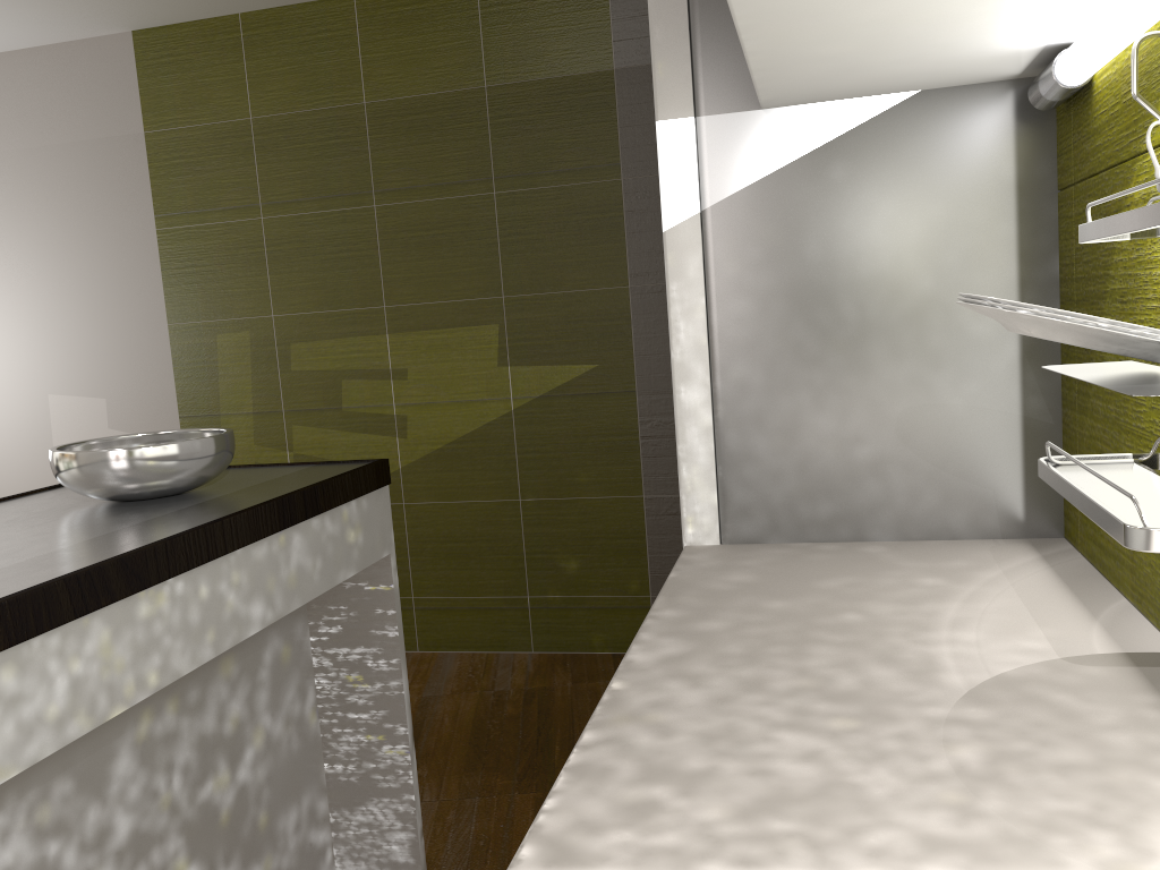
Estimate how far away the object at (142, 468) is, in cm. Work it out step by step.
Edges: (50, 468), (235, 450)
Physical size ≈ 33.9 cm
Apparent size = sqrt((235 - 50)^2 + (468 - 450)^2) = 186 px
Focal length ≈ 1000 px
Depth = focal length * physical size / apparent size = 1000 * 33.9 / 186 = 182.3 cm
